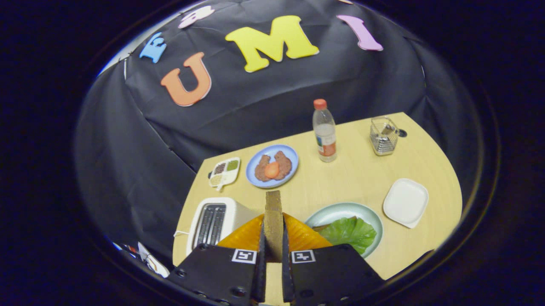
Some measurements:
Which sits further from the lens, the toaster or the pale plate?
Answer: pale plate
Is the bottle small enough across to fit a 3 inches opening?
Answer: Yes
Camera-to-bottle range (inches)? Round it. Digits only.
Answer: 14
